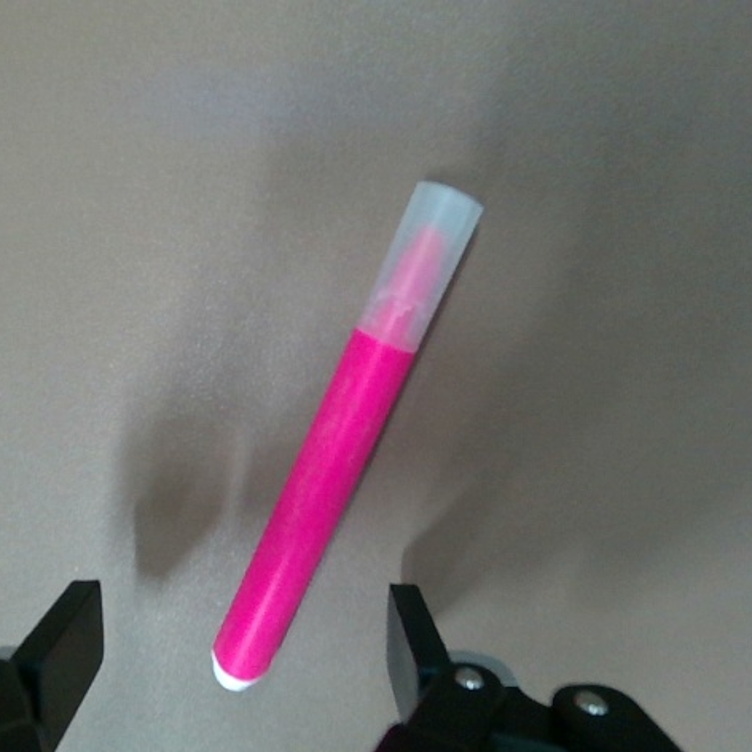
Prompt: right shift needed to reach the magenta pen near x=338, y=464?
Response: yes

